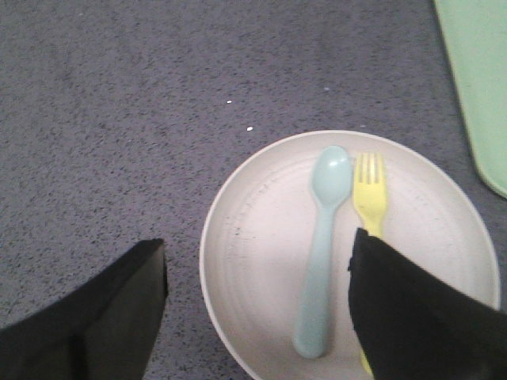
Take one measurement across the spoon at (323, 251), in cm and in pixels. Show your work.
True span ≈ 16.0 cm
Edge pixels: (310, 358), (336, 146)
Span in pixels = √((336 - 310)² + (358 - 146)²) = 214 px
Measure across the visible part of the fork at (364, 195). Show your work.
True span ≈ 2.6 cm
Edge pixels: (352, 195), (386, 195)
Span in pixels = 386 - 352 = 34 px
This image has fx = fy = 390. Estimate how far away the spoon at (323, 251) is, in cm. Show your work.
Distance from the camera = focal length × true span / span in pixels = 390 × 16.0 / 214 = 29.2 cm
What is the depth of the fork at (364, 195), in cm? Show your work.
Distance from the camera = focal length × true span / span in pixels = 390 × 2.6 / 34 = 29.8 cm
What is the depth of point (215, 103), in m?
0.376
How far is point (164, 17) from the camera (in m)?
0.441
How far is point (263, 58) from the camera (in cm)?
39.7
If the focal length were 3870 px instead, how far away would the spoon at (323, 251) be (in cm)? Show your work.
Distance from the camera = focal length × true span / span in pixels = 3870 × 16.0 / 214 = 289.3 cm
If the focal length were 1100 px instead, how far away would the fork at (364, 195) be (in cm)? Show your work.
Distance from the camera = focal length × true span / span in pixels = 1100 × 2.6 / 34 = 84.1 cm
